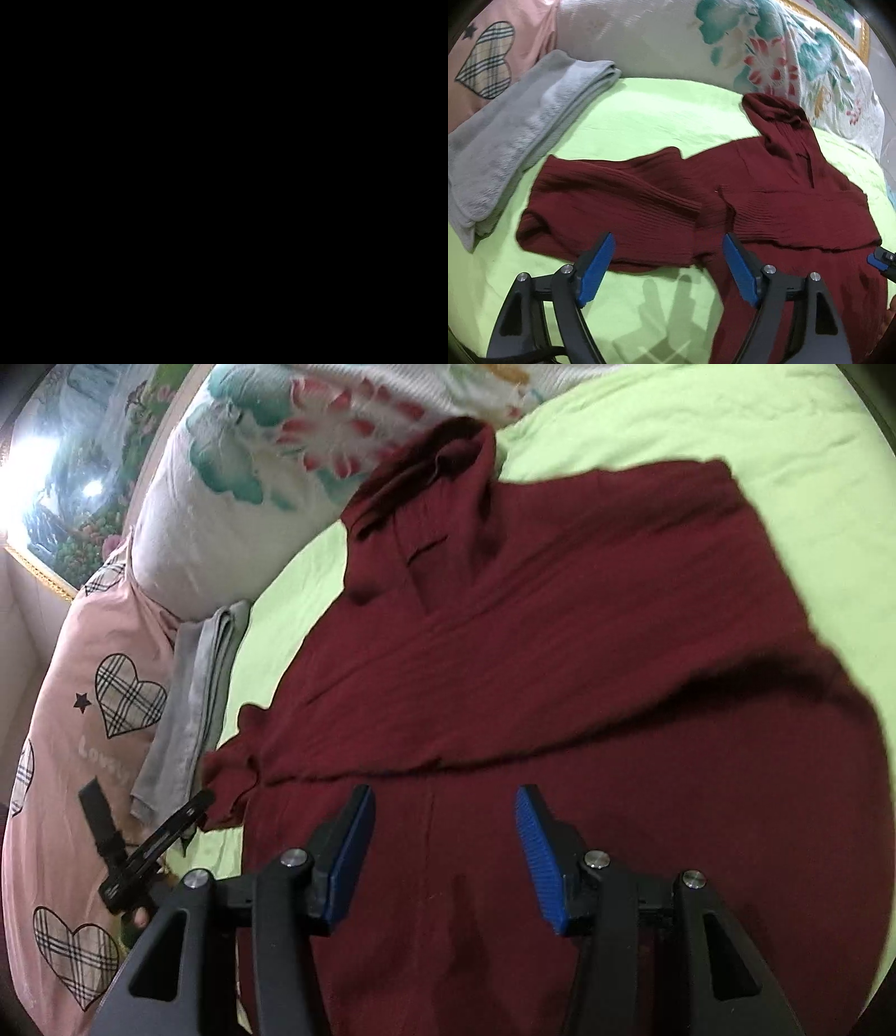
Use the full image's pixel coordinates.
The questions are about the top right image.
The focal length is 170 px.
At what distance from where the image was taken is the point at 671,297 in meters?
0.143

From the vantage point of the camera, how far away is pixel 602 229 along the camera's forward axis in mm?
171

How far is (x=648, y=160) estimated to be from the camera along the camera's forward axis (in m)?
0.225

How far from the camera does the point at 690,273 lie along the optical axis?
0.161m

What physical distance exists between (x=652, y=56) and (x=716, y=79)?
18.1 centimetres

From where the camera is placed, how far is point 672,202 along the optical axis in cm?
19.0

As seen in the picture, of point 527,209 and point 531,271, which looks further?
point 527,209

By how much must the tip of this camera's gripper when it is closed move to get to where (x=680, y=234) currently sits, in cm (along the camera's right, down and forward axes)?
(1.4, 1.5, 4.6)

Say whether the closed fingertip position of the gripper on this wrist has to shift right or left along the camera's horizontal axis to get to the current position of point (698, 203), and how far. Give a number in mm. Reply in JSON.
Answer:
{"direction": "right", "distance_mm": 34}

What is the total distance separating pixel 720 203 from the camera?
0.654 ft

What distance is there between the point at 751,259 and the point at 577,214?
175 mm

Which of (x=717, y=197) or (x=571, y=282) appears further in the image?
(x=717, y=197)

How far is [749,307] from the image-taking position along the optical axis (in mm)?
122

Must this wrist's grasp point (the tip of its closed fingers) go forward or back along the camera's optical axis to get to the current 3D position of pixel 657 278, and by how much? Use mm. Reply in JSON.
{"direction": "forward", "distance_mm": 24}

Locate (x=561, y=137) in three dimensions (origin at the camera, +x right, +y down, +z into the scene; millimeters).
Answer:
(-194, -90, 267)

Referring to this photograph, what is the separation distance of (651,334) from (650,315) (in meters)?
0.019

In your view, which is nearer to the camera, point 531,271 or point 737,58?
point 531,271

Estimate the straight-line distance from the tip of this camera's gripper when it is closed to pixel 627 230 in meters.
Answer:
0.062

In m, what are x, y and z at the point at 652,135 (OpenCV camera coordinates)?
(-0.025, -0.086, 0.281)

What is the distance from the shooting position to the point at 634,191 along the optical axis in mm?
194

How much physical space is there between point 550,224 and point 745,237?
0.702ft

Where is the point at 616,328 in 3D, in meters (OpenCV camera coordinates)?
(-0.047, 0.130, 0.114)

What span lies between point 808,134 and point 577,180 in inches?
21.49

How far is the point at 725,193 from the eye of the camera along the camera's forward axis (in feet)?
0.715

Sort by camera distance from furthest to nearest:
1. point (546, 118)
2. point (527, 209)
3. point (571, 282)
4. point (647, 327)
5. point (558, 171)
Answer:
point (546, 118) > point (558, 171) > point (527, 209) > point (647, 327) > point (571, 282)

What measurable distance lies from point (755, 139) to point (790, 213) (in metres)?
0.172

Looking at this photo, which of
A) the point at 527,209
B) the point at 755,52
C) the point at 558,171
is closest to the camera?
the point at 527,209
